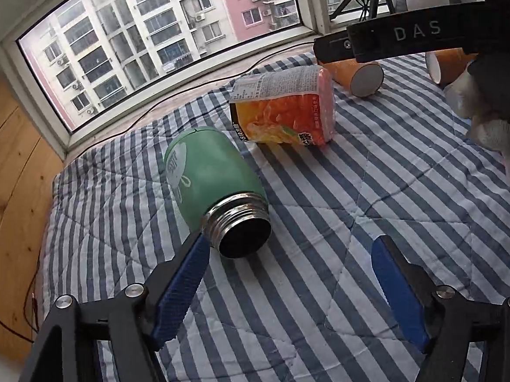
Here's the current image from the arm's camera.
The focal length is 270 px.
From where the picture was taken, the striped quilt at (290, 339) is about 6.5 inches away.
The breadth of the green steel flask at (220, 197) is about 2.8 inches.
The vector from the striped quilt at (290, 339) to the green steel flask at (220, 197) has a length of 4.6 inches.
